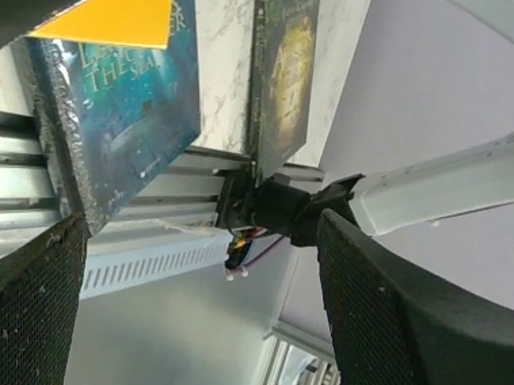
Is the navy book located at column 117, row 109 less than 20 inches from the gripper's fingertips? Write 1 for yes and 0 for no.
1
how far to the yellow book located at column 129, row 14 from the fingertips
The fingertips are 7.3 inches from the yellow book located at column 129, row 14.
